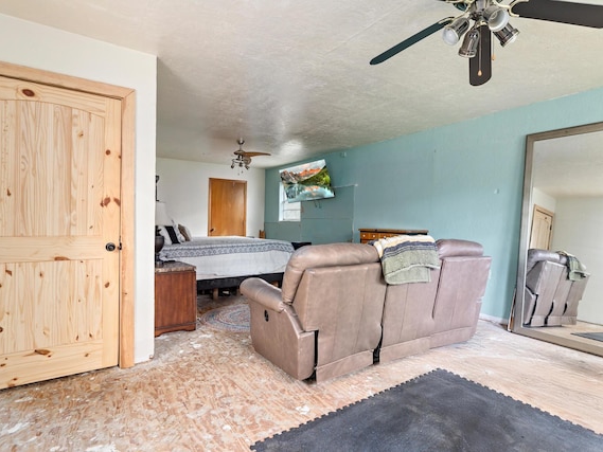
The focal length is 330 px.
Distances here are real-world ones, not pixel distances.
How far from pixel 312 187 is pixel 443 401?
5.05m

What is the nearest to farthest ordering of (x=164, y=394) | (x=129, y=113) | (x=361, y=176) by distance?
(x=164, y=394) < (x=129, y=113) < (x=361, y=176)

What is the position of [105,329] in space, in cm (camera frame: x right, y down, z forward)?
(-146, 77, 252)

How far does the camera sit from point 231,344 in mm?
3018

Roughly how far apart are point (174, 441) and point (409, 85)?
327 cm

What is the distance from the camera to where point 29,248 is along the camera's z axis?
2275 mm

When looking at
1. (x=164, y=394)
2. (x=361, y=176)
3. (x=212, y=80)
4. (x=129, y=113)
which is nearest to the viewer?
(x=164, y=394)

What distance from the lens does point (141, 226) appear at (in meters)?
2.63

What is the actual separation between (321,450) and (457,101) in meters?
3.45

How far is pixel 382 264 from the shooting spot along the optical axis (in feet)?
7.71

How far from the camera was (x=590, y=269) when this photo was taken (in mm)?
3025

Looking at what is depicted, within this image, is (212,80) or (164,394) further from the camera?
(212,80)

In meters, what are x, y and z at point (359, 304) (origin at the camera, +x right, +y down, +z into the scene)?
(0.41, 0.55, 2.29)

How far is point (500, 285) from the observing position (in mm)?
3779

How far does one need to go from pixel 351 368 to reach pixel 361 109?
285cm

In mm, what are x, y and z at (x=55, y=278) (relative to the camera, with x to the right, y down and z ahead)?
(-1694, 366, 2353)

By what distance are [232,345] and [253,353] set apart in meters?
0.28

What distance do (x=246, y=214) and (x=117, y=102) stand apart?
593cm

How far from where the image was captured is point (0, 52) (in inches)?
85.2

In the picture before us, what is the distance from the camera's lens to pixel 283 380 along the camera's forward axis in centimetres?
234

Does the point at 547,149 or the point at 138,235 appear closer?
the point at 138,235

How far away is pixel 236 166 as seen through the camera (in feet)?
26.4

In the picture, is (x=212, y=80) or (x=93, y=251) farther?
(x=212, y=80)
